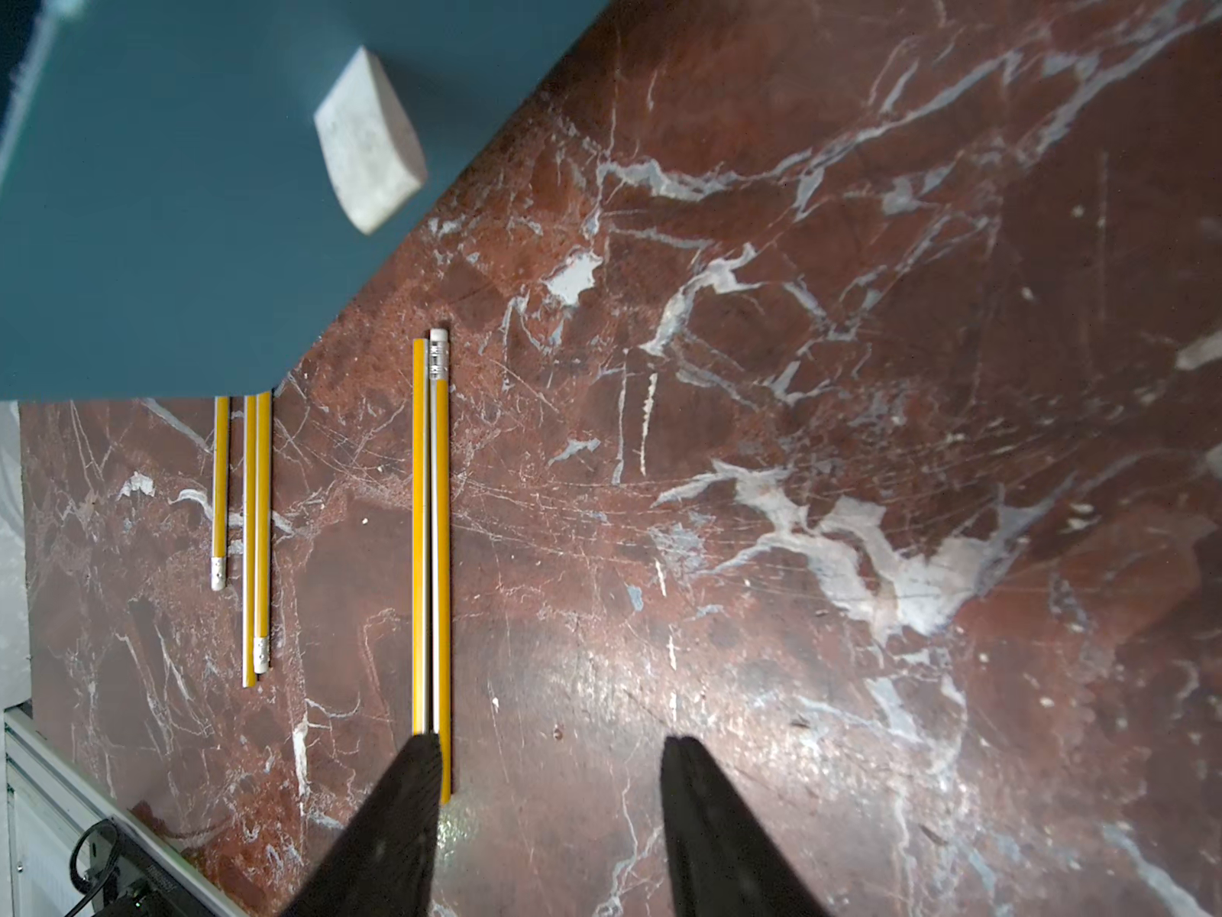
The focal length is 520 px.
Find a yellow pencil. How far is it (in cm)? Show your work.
Pixel: (437, 332)
Edge pixels: (437, 328), (442, 803)
Apparent span = sqrt((442 - 437)^2 + (803 - 328)^2) = 475 px
True span: about 19.0 cm
Distance from the camera = focal length * true span / apparent span = 520 * 19.0 / 475 = 20.8 cm
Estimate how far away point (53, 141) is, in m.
0.075
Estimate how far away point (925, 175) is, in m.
0.134
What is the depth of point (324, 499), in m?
0.258
